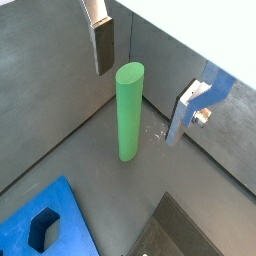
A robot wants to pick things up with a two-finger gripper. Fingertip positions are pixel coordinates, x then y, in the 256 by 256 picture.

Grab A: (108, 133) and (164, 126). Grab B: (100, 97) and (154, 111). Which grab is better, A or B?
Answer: B

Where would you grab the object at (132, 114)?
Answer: [[102, 107], [154, 84]]

